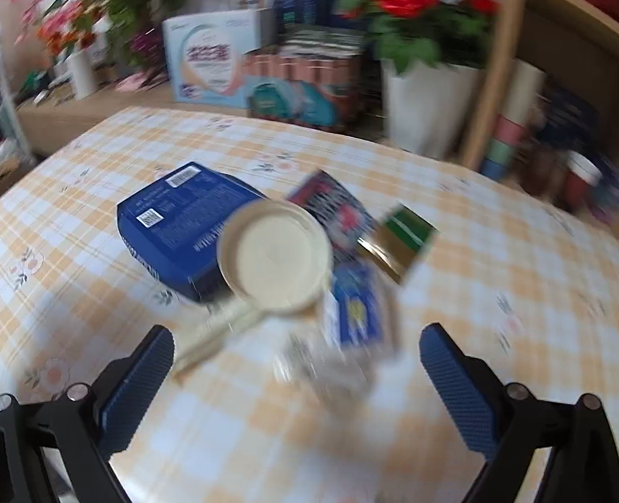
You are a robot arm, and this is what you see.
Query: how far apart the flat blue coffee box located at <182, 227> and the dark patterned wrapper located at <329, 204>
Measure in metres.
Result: 0.149 metres.
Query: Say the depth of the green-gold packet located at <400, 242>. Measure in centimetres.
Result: 31.4 centimetres.
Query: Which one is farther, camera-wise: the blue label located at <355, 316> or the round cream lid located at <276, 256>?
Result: The round cream lid.
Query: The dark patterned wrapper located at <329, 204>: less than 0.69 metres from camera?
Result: Yes.
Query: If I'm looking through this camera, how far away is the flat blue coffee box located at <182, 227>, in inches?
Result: 10.8 inches.
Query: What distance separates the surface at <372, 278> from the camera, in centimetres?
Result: 23.6 centimetres.
